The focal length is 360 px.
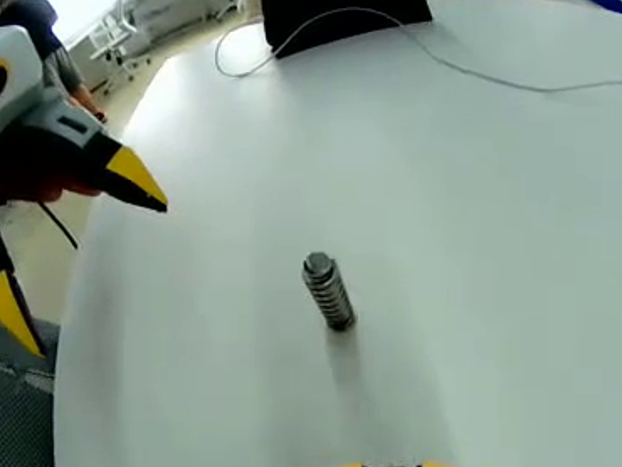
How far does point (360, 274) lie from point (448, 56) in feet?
0.98

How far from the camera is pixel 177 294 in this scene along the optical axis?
229 millimetres

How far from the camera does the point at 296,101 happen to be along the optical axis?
0.34 meters

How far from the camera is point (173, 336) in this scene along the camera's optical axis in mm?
210

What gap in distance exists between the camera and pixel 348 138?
28.1cm

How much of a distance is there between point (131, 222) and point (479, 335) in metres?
0.29

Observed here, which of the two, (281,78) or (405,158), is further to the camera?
(281,78)

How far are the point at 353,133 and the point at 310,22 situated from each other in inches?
9.23

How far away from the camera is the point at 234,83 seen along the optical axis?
1.346 ft

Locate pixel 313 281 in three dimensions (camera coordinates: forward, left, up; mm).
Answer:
(143, -1, -19)

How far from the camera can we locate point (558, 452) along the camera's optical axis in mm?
112

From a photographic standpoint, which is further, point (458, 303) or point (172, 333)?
point (172, 333)

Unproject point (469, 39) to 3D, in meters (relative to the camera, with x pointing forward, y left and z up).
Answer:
(0.374, -0.181, 0.261)

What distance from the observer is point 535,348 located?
14.8 centimetres

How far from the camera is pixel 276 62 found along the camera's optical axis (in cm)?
41.9

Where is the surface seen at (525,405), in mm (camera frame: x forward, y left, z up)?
(133, -102, -82)

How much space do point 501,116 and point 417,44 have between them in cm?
17.9

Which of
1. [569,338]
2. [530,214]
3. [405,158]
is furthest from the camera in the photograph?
[405,158]

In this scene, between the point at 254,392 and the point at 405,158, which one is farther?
the point at 405,158

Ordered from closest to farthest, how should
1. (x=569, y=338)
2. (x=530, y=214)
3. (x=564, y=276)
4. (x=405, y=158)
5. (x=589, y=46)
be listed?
1. (x=569, y=338)
2. (x=564, y=276)
3. (x=530, y=214)
4. (x=405, y=158)
5. (x=589, y=46)

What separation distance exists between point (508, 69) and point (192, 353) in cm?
39.3

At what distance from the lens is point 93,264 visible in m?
0.28

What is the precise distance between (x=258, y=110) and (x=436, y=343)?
0.937ft
